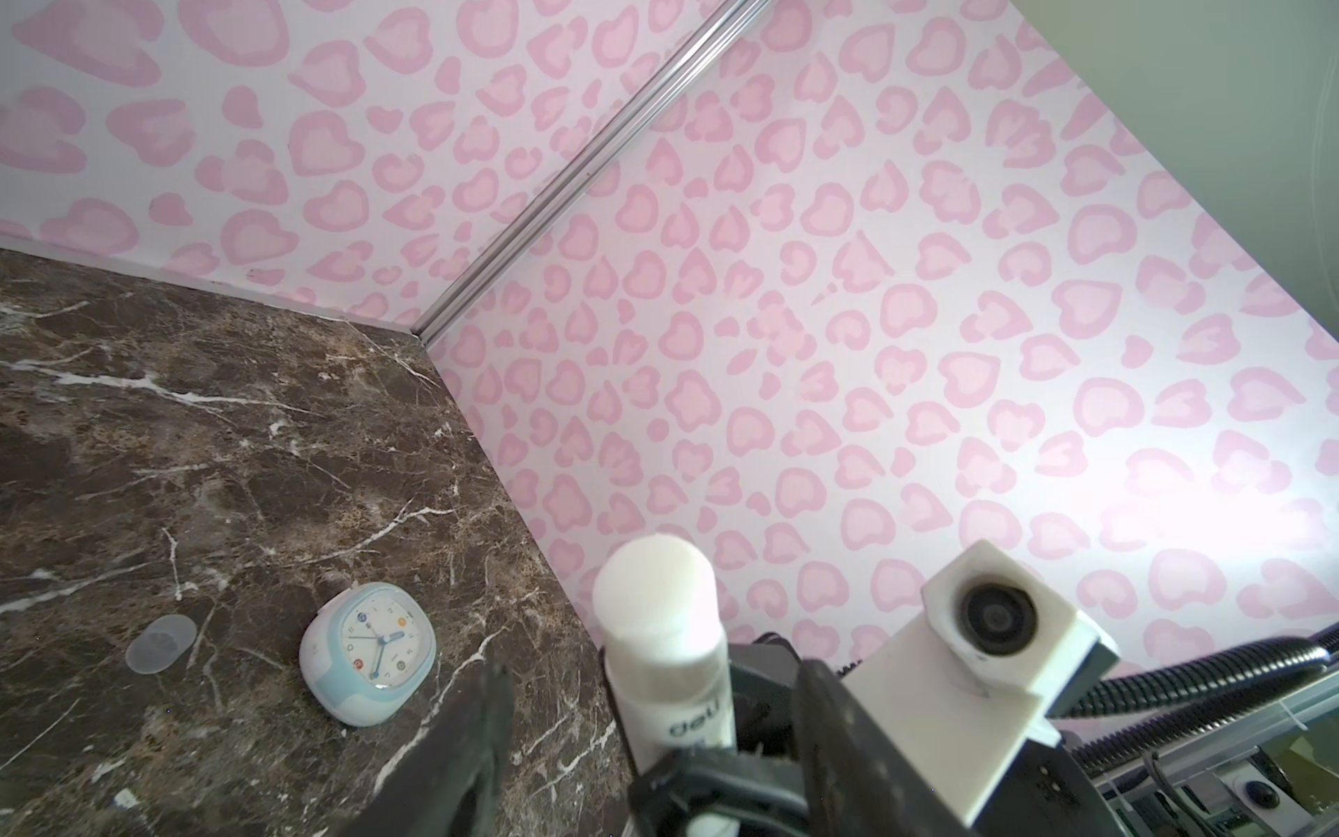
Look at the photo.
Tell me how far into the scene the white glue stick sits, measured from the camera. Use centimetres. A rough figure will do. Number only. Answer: 9
